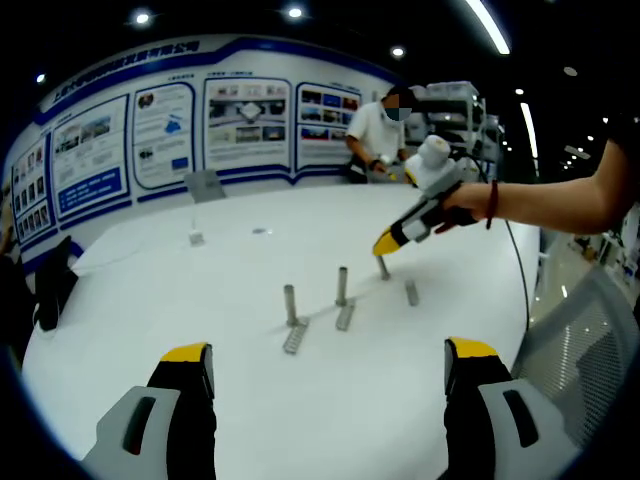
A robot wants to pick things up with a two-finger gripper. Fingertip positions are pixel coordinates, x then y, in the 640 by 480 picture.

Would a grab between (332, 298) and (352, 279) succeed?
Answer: Yes

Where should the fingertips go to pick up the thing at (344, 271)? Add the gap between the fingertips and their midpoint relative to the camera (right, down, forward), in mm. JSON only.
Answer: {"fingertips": [[331, 283], [354, 292]], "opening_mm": 38, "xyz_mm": [25, 59, 285]}

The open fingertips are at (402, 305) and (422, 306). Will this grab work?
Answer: No

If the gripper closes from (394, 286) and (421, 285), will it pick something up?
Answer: Yes

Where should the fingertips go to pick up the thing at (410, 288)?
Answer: [[396, 289], [424, 294]]

